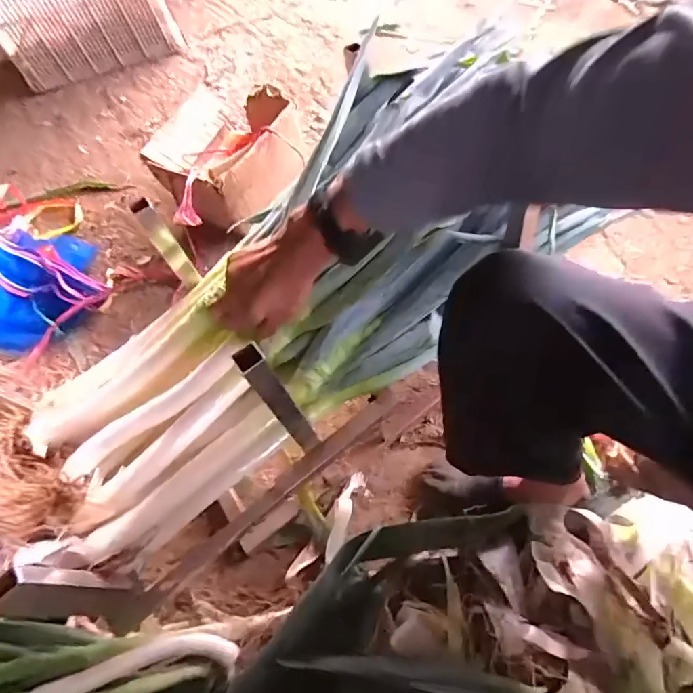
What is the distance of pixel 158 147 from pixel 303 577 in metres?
0.893

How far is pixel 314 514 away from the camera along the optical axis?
0.745 m

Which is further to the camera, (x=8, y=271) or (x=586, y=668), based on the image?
(x=8, y=271)

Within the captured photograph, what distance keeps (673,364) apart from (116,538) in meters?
0.590

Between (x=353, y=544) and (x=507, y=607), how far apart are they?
0.735 feet

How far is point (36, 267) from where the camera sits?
3.387 ft

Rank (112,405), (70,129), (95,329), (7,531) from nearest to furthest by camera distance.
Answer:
(7,531)
(112,405)
(95,329)
(70,129)

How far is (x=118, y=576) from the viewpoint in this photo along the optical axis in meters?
0.583

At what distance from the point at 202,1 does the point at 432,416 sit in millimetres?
1747

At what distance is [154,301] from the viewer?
41.11 inches

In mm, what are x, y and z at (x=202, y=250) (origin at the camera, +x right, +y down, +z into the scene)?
(-316, -219, 1066)

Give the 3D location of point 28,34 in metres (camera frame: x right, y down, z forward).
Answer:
(-0.885, -0.881, 1.345)

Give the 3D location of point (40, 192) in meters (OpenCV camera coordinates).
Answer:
(-0.767, -0.399, 1.242)

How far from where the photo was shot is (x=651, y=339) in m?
0.359

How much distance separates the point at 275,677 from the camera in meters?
0.595

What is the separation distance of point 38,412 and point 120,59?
129.4cm

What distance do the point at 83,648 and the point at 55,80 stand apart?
152.3 cm

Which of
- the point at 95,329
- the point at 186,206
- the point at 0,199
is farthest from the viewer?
the point at 0,199

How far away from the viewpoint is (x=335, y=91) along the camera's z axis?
1262mm

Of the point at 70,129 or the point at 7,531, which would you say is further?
the point at 70,129

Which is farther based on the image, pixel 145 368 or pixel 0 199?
pixel 0 199

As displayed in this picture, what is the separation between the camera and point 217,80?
139.5 centimetres

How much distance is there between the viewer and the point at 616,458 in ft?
1.748
